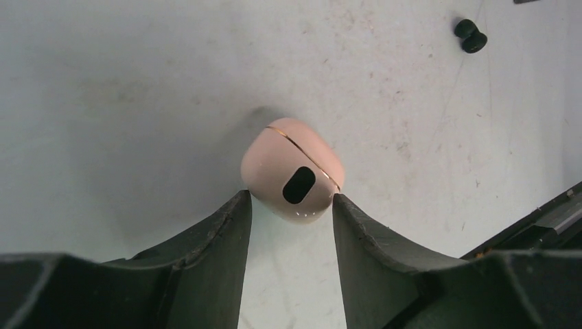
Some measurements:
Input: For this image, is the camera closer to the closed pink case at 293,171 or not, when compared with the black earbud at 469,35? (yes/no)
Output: yes
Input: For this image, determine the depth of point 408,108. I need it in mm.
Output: Maybe 207 mm.
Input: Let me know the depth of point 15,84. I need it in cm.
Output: It's roughly 11 cm from the lens.
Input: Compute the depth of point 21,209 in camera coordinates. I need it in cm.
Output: About 11 cm.
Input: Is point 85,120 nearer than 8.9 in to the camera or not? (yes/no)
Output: yes
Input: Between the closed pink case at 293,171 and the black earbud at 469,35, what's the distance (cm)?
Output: Just about 19 cm.
